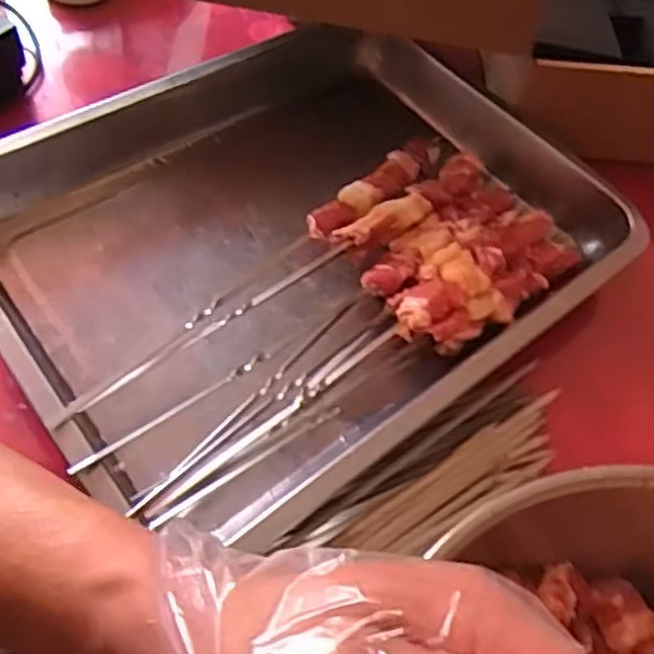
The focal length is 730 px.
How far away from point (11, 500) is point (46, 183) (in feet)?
0.867

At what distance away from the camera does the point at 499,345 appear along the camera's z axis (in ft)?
1.372

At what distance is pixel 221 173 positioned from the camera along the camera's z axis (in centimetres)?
52.9

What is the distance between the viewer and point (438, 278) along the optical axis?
17.60 inches

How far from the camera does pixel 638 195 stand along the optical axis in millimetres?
575

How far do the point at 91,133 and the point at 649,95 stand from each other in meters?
0.392

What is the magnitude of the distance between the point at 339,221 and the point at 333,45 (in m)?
0.167

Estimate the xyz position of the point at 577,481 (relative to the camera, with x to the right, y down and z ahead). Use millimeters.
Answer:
(102, 62, 316)

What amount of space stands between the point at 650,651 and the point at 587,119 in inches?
14.56

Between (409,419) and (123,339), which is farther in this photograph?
(123,339)

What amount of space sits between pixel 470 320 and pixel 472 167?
138mm

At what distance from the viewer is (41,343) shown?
0.413 meters

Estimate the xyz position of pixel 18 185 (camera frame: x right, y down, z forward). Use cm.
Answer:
(-19.6, -9.0, 44.7)

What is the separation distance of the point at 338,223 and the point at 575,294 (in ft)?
0.494

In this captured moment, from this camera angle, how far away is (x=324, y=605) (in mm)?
195

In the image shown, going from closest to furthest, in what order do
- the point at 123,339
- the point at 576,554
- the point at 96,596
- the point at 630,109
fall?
the point at 96,596
the point at 576,554
the point at 123,339
the point at 630,109

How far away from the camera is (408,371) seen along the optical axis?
44.1cm

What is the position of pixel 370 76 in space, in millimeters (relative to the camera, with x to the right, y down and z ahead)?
(34, -201, 577)

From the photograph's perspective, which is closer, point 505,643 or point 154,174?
point 505,643

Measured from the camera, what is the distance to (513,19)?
510 mm

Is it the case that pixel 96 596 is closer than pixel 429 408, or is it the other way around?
pixel 96 596

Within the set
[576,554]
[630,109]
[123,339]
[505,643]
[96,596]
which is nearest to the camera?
[505,643]

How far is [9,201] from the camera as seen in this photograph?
445 millimetres
